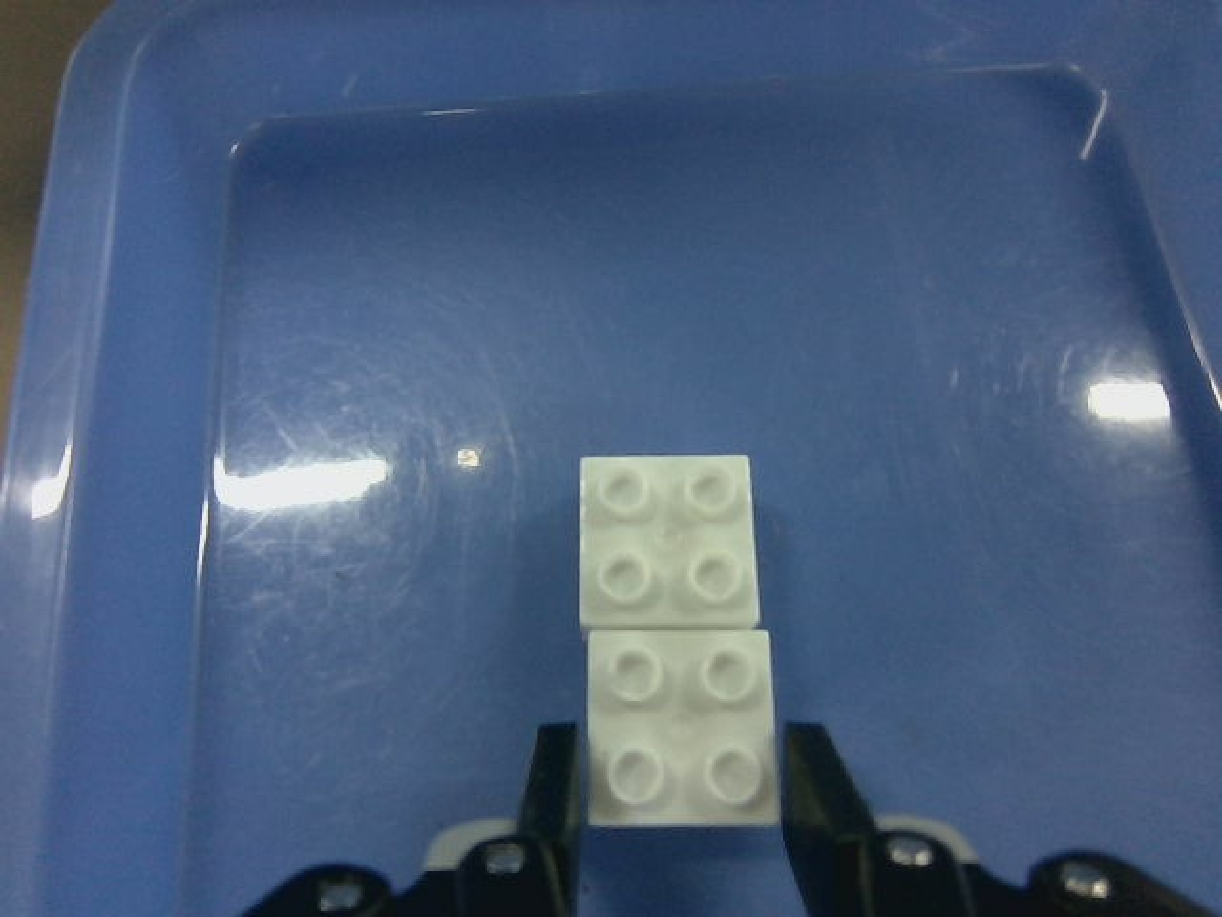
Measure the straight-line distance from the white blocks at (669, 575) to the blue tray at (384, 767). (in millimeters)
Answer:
66
